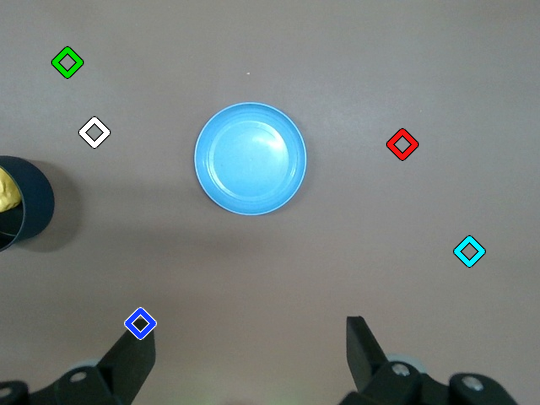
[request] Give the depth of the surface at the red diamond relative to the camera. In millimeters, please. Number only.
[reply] 592
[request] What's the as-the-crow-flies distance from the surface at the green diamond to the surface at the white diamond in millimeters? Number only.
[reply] 129
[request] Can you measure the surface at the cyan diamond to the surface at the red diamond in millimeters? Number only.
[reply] 246
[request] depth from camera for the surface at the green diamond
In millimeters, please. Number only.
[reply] 572
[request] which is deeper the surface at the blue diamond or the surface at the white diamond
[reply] surface at the white diamond
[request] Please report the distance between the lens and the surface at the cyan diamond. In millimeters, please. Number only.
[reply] 624
